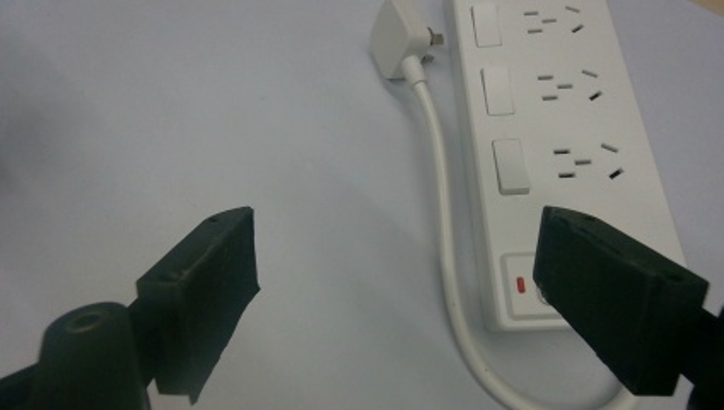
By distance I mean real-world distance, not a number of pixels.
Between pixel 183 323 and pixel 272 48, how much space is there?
0.749 feet

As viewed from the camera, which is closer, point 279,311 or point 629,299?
point 629,299

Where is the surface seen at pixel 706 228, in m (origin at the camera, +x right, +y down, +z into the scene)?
(0.176, 0.012, 0.188)

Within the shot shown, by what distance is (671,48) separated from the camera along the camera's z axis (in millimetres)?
224

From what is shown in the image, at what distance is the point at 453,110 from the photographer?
22.5 centimetres

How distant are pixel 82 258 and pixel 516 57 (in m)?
0.273

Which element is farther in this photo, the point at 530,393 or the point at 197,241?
the point at 530,393

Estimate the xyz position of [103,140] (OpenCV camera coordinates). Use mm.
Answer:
(-168, -41, 240)

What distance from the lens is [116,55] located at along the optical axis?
26.3 centimetres

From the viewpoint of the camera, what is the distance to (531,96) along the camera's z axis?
0.195 metres

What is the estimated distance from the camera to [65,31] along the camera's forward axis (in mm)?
275

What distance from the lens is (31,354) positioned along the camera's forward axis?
20.0 centimetres

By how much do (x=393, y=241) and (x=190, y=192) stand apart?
12.5 cm

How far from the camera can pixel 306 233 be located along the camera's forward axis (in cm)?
20.8

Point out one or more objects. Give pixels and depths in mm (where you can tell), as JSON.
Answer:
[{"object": "white cord", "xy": [444, 224]}, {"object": "white plug", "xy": [402, 41], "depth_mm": 207}, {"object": "power strip", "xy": [548, 154], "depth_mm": 184}]

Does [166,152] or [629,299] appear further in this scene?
[166,152]

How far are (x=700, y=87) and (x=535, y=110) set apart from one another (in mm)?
110

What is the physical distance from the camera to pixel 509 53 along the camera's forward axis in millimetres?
205
